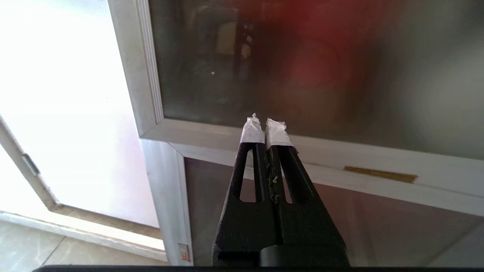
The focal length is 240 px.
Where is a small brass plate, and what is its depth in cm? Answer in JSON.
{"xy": [379, 174], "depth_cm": 30.9}
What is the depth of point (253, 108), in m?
0.317
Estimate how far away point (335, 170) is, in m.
0.321
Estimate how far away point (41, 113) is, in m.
0.687
